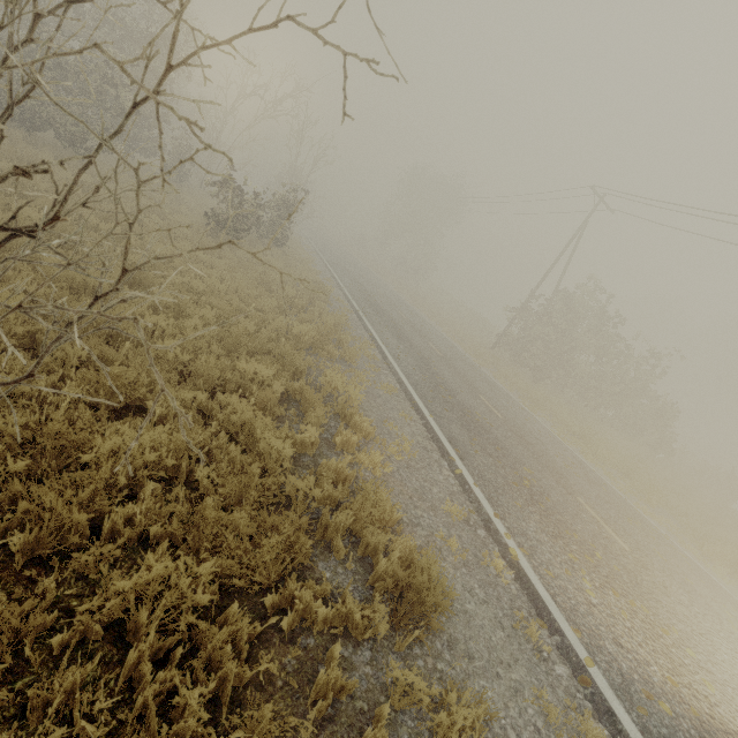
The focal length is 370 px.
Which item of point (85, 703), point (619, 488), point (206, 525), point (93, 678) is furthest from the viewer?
point (619, 488)

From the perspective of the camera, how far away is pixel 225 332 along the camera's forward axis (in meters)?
7.87

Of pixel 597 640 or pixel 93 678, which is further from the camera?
pixel 597 640

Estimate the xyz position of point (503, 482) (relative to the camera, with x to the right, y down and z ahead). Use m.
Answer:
(2.86, 2.41, 7.84)

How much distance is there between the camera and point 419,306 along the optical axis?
3192 centimetres

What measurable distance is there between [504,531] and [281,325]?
6.71 m

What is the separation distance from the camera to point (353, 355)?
10336 millimetres

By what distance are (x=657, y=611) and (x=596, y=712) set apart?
10.1ft

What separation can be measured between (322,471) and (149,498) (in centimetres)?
231

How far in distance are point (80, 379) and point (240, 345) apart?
3.23 metres

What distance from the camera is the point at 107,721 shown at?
2.46m

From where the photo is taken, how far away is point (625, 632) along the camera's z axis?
5312mm

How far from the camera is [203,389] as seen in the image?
589 centimetres

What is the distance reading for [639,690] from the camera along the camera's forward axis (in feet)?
14.7

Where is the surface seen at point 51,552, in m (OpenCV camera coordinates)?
(-2.70, 1.56, 3.14)

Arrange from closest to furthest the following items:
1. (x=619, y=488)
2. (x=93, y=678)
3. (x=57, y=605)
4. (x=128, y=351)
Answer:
(x=93, y=678)
(x=57, y=605)
(x=128, y=351)
(x=619, y=488)

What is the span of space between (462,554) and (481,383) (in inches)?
424

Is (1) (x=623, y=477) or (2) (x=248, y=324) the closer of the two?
(2) (x=248, y=324)

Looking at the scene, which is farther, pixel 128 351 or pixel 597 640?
pixel 128 351

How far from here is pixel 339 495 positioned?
464 centimetres
